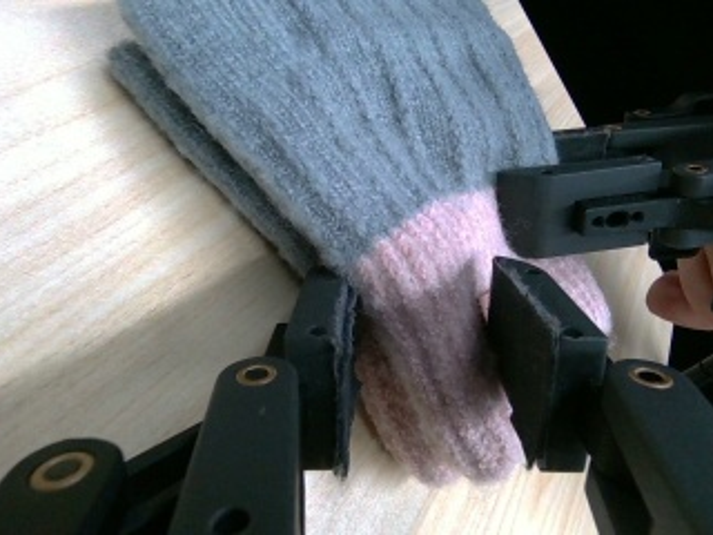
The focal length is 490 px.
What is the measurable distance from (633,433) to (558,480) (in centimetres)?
11.7

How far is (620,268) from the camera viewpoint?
236mm

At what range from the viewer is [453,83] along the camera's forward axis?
113 mm

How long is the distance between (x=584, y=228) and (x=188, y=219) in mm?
83

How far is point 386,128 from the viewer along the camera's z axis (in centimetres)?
9.9

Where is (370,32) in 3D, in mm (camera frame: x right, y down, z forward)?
(3, -50, 103)

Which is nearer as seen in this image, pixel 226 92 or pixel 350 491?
pixel 226 92

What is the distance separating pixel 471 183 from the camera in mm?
109

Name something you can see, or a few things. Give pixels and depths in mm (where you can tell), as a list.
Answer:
- pink ribbed cuff [433,344]: 90 mm
- grey cable-knit mitten [355,123]

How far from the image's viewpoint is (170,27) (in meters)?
0.08

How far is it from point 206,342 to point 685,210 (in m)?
0.11

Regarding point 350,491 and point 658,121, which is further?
point 658,121

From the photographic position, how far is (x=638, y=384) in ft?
0.19

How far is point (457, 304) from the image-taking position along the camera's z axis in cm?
9.4

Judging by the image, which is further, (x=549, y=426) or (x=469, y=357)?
(x=469, y=357)

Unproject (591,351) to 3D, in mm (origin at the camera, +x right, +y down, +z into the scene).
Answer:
(33, 12, 66)

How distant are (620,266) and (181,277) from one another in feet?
0.72

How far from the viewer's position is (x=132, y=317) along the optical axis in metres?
0.09
